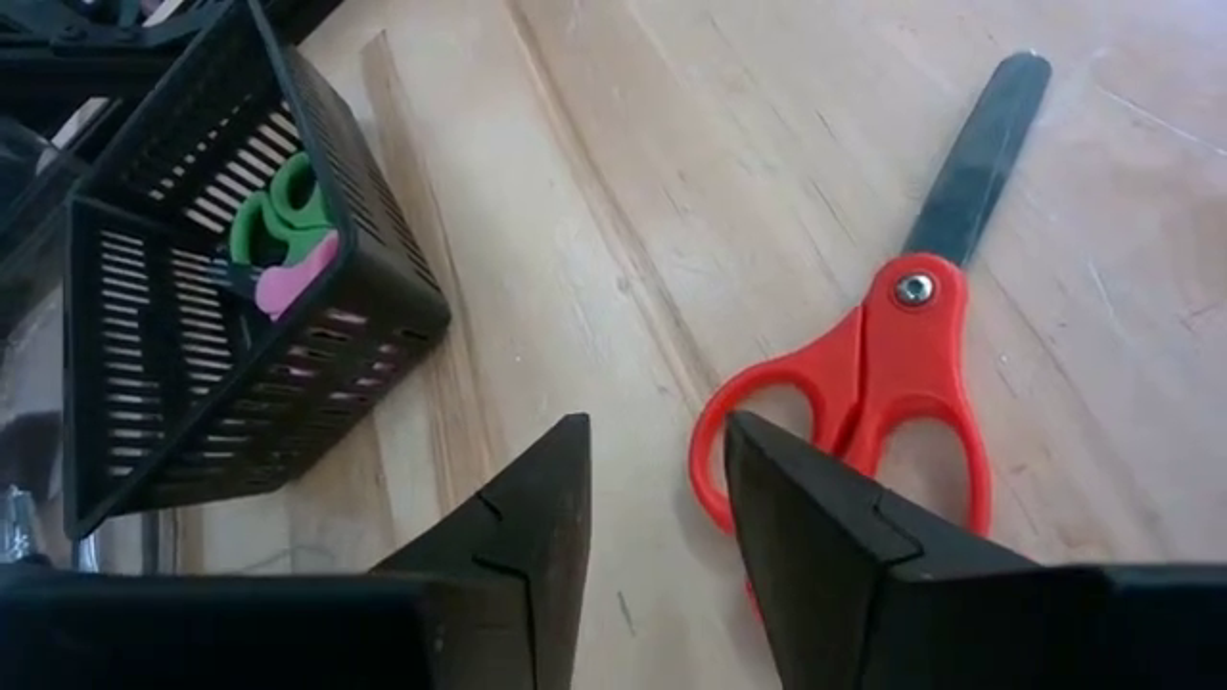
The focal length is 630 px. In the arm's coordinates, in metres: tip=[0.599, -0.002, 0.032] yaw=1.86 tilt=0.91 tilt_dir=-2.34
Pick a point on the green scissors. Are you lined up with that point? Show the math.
Green scissors: at (282, 217)
Going straight down, the gripper lands at: (735, 476)
Offset right in the image ≈ -0.154 m
Offset up in the image ≈ 0.105 m
Image right, in the arm's axes = (cos(yaw), sin(yaw)) = (cos(1.86), sin(1.86)) = (-0.285, 0.958)
Image up, in the arm's axes = (-sin(yaw), cos(yaw)) = (-0.958, -0.285)
Move = offset right * image right + offset up * image up = -0.154 * (-0.285, 0.958) + 0.105 * (-0.958, -0.285) = (-0.057, -0.177) m
Goal = tip + move = (0.599, -0.002) + (-0.057, -0.177) = (0.542, -0.179) m
Distance to move = sqrt((-0.057)^2 + (-0.177)^2) = 0.186 m
Lined up (within 0.02 m)? 0.186 >= 0.02, so no
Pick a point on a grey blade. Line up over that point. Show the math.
Grey blade: at (978, 165)
Going straight down, the gripper lands at: (735, 476)
Offset right in the image ≈ 0.057 m
Offset up in the image ≈ 0.055 m
Image right, in the arm's axes = (cos(yaw), sin(yaw)) = (cos(1.86), sin(1.86)) = (-0.285, 0.958)
Image up, in the arm's axes = (-sin(yaw), cos(yaw)) = (-0.958, -0.285)
Move = offset right * image right + offset up * image up = 0.057 * (-0.285, 0.958) + 0.055 * (-0.958, -0.285) = (-0.069, 0.039) m
Goal = tip + move = (0.599, -0.002) + (-0.069, 0.039) = (0.530, 0.037) m
Distance to move = sqrt((-0.069)^2 + 0.039^2) = 0.079 m
Already lined up (within 0.02 m)? 0.079 >= 0.02, so no
